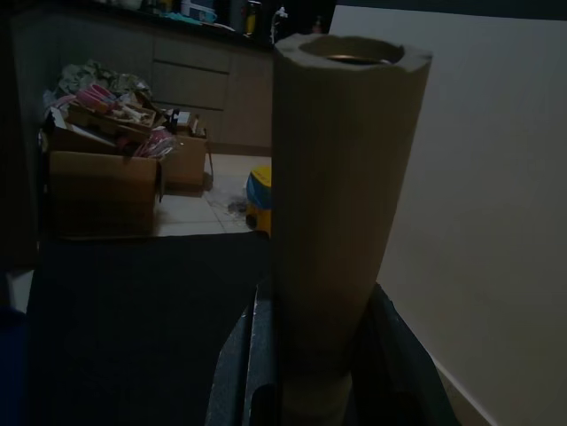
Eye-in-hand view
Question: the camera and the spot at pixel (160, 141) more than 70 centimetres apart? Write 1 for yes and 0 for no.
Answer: 1

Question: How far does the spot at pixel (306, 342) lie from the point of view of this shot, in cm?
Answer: 8.1 centimetres

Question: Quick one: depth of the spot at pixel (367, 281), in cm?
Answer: 7.4 centimetres

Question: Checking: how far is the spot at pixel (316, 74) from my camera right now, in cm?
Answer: 8.0 centimetres

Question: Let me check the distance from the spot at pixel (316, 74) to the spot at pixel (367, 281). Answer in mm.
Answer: 46 millimetres

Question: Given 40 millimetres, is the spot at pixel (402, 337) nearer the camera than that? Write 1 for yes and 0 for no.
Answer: 0

